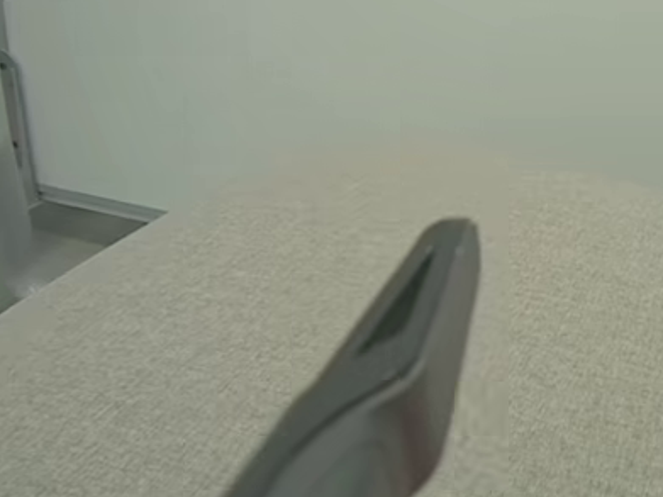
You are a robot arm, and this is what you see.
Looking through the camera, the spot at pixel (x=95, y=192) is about 115 cm away.
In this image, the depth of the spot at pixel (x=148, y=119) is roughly 107 cm.
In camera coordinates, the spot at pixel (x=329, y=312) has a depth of 39 cm.
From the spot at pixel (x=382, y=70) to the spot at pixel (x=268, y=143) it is 17 cm.
